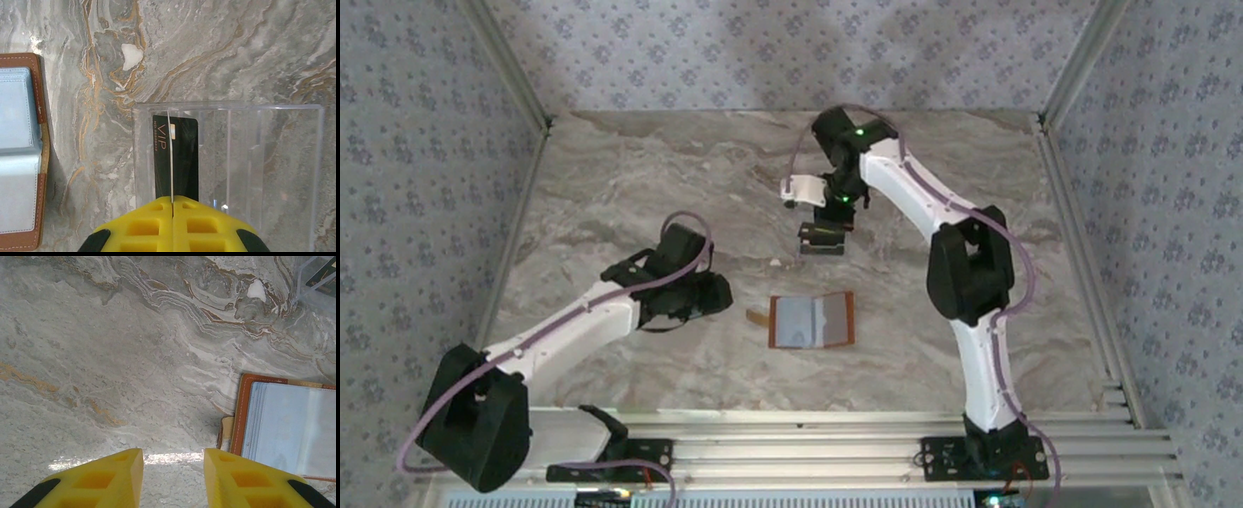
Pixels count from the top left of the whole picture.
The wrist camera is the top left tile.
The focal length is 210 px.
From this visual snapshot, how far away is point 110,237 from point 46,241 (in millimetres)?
181

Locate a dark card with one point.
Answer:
[184, 157]

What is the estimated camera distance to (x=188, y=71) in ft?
0.562

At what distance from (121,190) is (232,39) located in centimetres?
16.2

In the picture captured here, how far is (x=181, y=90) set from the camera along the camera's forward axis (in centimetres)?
17.3

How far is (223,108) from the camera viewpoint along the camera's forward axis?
17.6 centimetres

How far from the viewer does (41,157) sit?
0.174 metres

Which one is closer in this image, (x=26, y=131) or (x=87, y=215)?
(x=26, y=131)

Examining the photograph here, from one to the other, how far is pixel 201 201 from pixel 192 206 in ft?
0.390

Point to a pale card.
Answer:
(170, 152)

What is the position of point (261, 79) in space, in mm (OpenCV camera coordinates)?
(79, -40, 173)

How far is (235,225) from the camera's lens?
0.206 ft

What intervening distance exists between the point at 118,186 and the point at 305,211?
6.93 inches

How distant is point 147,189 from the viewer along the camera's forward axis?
18.4 centimetres

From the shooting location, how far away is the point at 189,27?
0.167m

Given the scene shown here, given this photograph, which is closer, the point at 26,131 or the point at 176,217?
the point at 176,217

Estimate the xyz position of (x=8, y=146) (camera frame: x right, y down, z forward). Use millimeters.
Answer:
(-128, 16, 163)

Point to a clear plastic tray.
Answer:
(273, 157)

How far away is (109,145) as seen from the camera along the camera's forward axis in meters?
0.179
